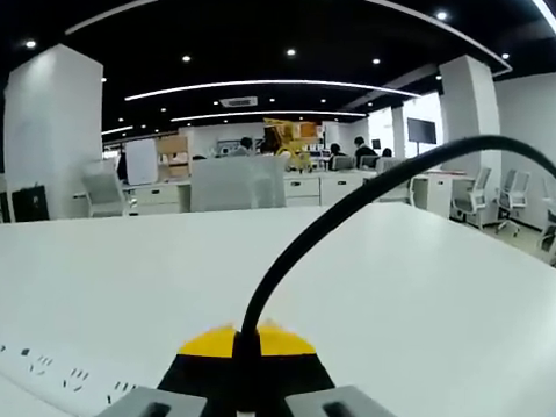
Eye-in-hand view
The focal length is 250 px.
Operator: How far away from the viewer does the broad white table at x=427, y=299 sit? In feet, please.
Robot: I'd estimate 0.7 feet.
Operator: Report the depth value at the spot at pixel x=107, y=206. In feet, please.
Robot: 6.3 feet, roughly.
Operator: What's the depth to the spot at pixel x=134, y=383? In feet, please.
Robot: Approximately 0.4 feet.
